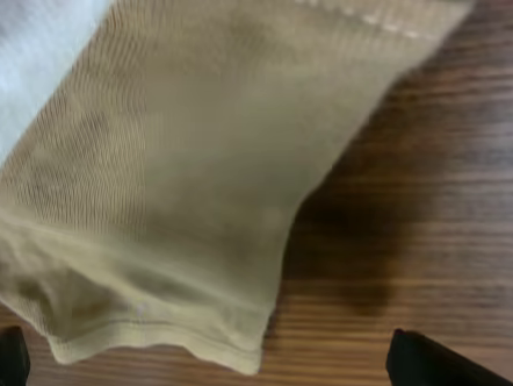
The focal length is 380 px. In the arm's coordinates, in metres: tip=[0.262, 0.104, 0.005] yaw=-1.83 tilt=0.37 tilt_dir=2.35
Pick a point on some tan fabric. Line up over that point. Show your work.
Tan fabric: at (121, 236)
Spot straight below the gripper: (229, 285)
Offset right in the image ~ -0.031 m
Offset up in the image ~ 0.015 m
Image right, in the arm's axes = (cos(yaw), sin(yaw)) = (cos(-1.83), sin(-1.83)) = (-0.256, -0.967)
Image up, in the arm's axes = (-sin(yaw), cos(yaw)) = (0.967, -0.256)
Move = offset right * image right + offset up * image up = -0.031 * (-0.256, -0.967) + 0.015 * (0.967, -0.256) = (0.022, 0.026) m
New position = tip + move = (0.262, 0.104) + (0.022, 0.026) = (0.284, 0.130) m
Length of the move = sqrt(0.022**2 + 0.026**2) = 0.034 m
Lined up before moving (within 0.02 m)? 0.034 >= 0.02, so no
